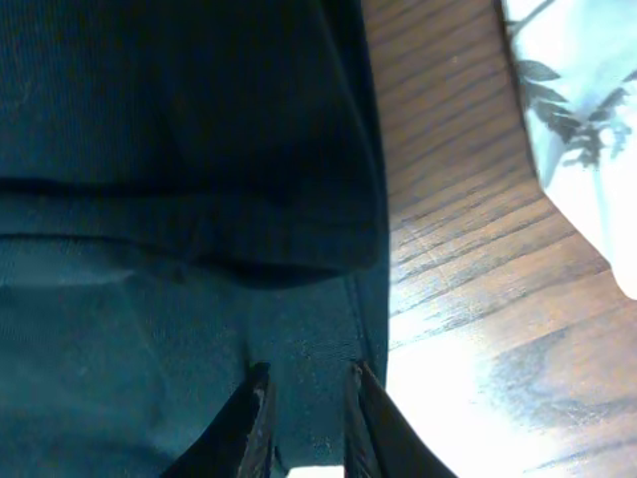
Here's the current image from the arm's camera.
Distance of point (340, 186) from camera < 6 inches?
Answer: yep
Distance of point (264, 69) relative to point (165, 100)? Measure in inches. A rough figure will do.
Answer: ~1 inch
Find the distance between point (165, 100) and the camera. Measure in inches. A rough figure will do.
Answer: Looks like 4 inches.
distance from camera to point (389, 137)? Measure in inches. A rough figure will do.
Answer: Its depth is about 5 inches.
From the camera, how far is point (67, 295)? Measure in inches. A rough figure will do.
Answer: The camera is 5 inches from point (67, 295).
